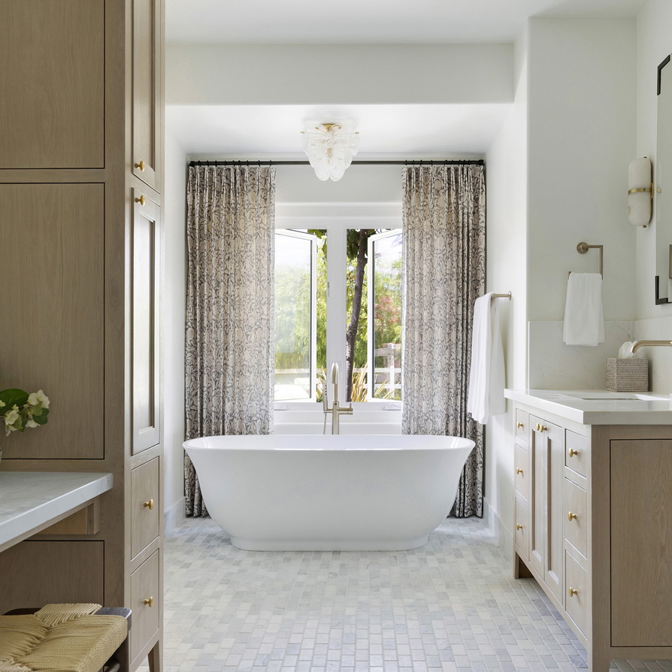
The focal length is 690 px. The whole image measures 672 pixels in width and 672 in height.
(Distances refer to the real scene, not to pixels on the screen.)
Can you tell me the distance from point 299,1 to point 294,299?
2088 millimetres

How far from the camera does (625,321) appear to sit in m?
3.49

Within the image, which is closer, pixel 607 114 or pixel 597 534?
pixel 597 534

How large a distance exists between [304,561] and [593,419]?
6.55 feet

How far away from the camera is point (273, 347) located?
4682 millimetres

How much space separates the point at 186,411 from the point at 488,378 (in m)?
2.01

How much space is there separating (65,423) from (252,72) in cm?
251

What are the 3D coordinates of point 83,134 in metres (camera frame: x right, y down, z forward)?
(-0.75, -0.60, 2.05)

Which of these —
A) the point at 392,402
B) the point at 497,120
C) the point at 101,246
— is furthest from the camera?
the point at 392,402

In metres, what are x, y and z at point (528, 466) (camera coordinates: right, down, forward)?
(0.85, 0.58, 3.09)

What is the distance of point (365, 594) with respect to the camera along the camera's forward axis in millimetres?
3172

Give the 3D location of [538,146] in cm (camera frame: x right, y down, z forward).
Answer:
(100, -94, 349)

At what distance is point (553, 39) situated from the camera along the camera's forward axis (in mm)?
3521

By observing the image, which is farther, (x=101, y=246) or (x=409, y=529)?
(x=409, y=529)

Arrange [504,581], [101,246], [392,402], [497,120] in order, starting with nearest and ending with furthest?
[101,246] < [504,581] < [497,120] < [392,402]

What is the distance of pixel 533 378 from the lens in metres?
3.51

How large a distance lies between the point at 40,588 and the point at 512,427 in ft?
8.47

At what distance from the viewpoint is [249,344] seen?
15.3 feet

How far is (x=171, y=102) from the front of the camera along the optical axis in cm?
381

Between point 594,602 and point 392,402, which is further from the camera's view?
point 392,402

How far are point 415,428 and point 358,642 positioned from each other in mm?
2147

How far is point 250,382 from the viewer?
15.3 feet

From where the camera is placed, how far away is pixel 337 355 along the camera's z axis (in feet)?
16.1
